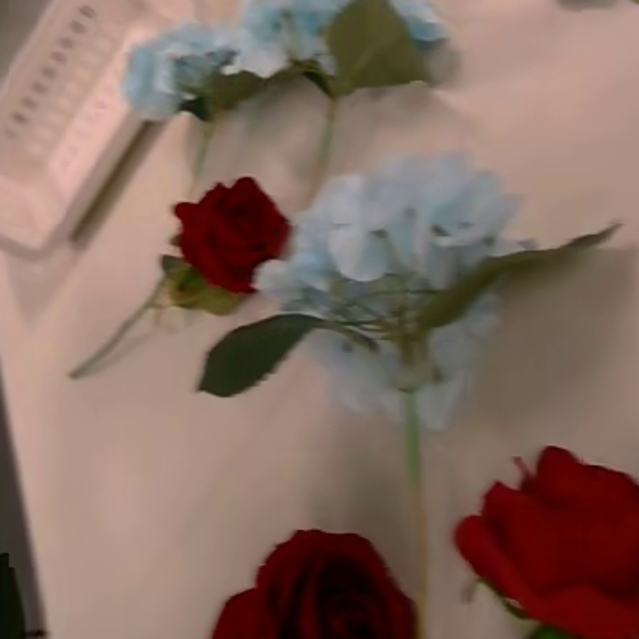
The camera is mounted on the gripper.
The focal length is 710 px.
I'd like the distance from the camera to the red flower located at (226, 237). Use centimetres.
50 centimetres.
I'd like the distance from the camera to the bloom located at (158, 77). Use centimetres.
60 centimetres.
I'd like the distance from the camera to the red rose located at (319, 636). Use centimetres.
30 centimetres.
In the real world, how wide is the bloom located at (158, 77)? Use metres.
0.06 metres.
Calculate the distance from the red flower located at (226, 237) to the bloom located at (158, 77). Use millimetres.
178 millimetres.
